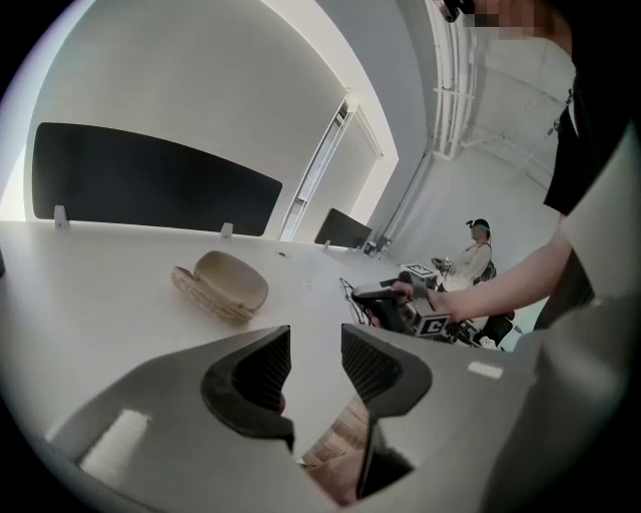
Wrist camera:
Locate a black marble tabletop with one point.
I can't see the black marble tabletop here.

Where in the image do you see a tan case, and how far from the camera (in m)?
x=220, y=286, 0.282 metres

